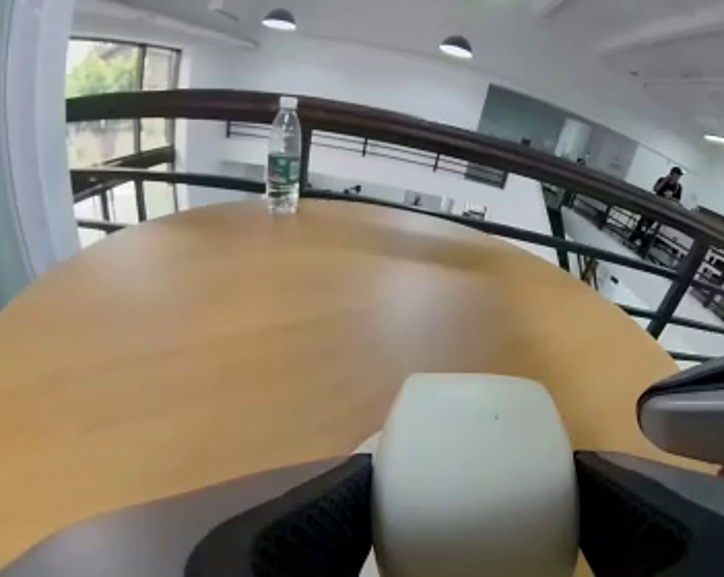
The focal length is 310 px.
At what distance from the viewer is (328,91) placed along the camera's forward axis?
226.50 inches

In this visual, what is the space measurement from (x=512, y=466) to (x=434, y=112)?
6655 millimetres

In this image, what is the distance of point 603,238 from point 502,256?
522.7 cm

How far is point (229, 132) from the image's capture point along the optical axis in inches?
225.71

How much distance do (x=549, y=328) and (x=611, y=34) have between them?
658.3cm

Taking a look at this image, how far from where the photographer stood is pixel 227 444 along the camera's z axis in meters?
0.231

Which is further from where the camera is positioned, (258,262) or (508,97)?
(508,97)

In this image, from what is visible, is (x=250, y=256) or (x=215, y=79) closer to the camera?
(x=250, y=256)

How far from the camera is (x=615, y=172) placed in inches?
198.46

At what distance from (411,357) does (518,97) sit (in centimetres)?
671.1

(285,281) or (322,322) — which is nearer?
(322,322)

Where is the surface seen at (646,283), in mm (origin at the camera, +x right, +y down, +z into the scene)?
(4006, -117, 3204)

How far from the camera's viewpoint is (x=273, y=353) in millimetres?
320

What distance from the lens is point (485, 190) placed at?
5.141 metres

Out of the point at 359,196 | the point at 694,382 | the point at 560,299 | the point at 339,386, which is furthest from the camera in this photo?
the point at 359,196

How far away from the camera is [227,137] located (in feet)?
18.977

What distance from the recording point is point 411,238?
625 mm

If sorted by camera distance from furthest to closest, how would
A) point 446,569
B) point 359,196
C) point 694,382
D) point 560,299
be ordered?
point 359,196, point 560,299, point 694,382, point 446,569

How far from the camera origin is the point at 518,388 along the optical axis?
8.1 centimetres

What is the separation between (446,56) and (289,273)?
6.479 m

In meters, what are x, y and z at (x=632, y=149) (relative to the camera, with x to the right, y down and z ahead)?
(5.558, -3.228, 4.694)

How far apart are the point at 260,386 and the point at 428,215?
626 millimetres

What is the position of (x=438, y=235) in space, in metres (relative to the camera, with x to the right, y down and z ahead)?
(0.162, -0.117, 0.661)
